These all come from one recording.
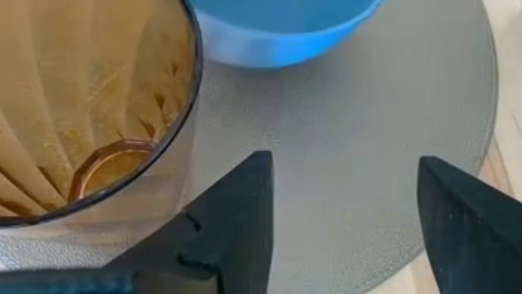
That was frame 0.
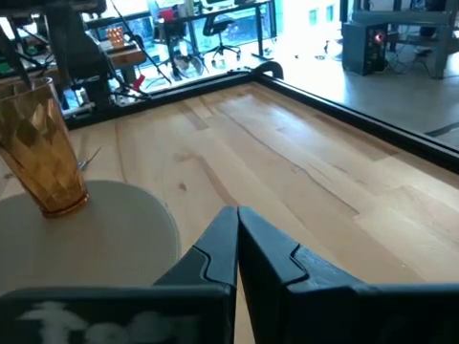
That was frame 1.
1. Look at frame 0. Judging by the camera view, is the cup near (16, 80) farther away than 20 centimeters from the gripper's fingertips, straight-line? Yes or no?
No.
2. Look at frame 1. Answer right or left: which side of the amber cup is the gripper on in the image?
Right.
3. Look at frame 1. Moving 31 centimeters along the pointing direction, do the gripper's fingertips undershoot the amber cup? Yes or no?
No.
